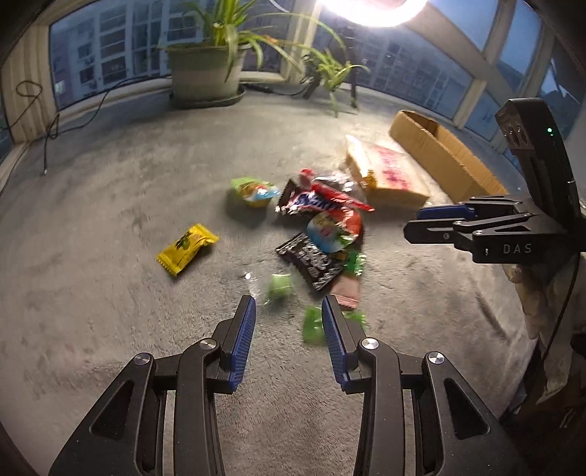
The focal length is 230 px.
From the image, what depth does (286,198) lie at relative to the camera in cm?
20.1

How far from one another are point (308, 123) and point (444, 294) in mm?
325

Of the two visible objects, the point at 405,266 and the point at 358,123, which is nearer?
the point at 405,266

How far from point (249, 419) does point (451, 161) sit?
1.345 ft

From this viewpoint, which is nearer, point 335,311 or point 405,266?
point 335,311

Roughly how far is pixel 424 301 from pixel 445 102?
40.65 inches

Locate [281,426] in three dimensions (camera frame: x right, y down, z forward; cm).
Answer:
(-0.5, 11.6, 10.7)

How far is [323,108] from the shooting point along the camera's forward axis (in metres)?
0.402

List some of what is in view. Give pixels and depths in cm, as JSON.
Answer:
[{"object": "yellow packet", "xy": [187, 247], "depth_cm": 16.0}, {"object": "large potted plant", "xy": [205, 70], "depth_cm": 26.2}, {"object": "smaller plant", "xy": [330, 70], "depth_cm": 33.8}]

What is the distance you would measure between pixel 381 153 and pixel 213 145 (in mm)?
210

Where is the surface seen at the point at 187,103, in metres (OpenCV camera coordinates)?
(-0.173, -0.239, 0.303)

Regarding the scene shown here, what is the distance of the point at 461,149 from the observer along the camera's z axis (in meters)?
0.368

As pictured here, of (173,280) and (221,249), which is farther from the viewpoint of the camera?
(221,249)

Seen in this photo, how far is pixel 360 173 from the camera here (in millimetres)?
222

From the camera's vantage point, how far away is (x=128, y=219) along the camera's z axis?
172 mm

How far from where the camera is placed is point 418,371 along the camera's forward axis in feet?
0.191

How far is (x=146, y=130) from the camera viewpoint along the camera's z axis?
264 mm

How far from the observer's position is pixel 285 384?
0.125 meters
